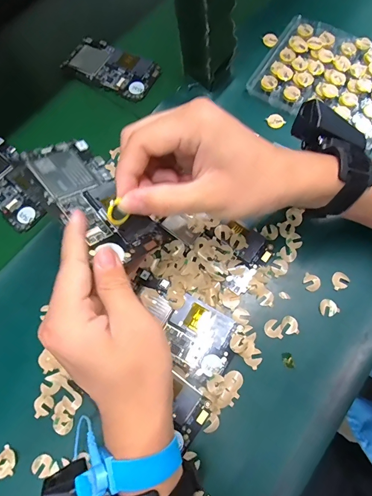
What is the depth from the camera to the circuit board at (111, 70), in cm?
45.3
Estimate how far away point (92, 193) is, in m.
0.28
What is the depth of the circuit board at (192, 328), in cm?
33.3
